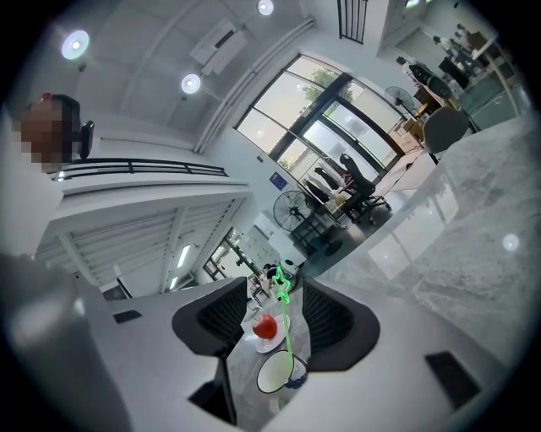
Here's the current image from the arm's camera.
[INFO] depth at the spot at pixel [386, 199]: 1.8 m
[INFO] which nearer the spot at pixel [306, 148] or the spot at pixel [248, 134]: The spot at pixel [306, 148]
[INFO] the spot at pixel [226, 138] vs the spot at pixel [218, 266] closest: The spot at pixel [226, 138]
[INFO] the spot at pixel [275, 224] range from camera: 3.1 m
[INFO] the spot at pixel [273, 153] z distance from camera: 3.4 m
